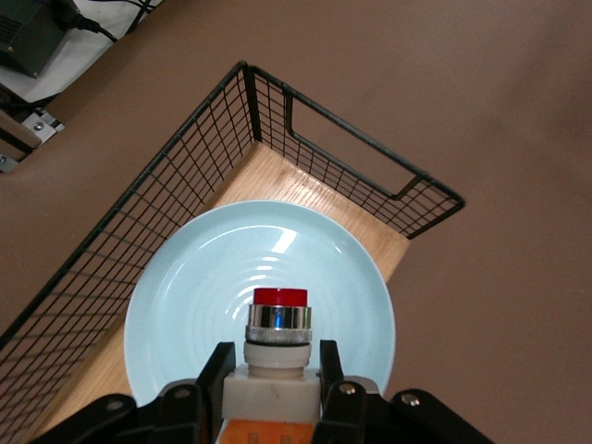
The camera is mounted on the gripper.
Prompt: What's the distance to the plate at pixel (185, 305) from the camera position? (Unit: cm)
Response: I'd say 25.5 cm.

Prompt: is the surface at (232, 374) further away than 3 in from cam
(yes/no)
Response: Yes.

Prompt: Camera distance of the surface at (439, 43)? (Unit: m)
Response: Close to 0.526 m.

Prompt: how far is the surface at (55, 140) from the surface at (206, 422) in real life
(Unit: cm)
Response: It comes to 47.4 cm.

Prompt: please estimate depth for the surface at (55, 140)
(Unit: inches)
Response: Looks like 17.9 in.

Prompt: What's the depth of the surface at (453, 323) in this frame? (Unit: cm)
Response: Roughly 43.3 cm.

